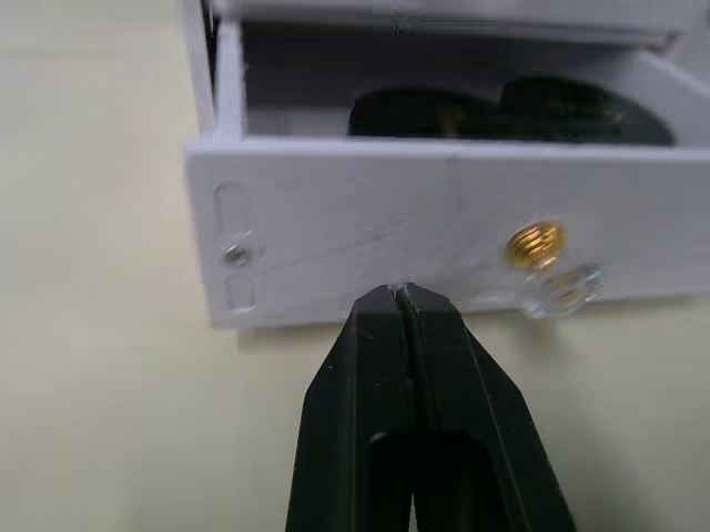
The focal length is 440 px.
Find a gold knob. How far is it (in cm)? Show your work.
Pixel: (537, 241)
Endpoints: (522, 269), (548, 220)
Span in pixels = √((548 - 522)² + (269 - 220)²) = 55 px
Actual span ≈ 1.2 cm
Distance from the camera = focal length · actual span / span in pixels = 440 · 1.2 / 55 = 9.6 cm
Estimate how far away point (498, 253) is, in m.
0.096
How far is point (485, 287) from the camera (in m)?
0.103
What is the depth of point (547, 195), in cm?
8.7
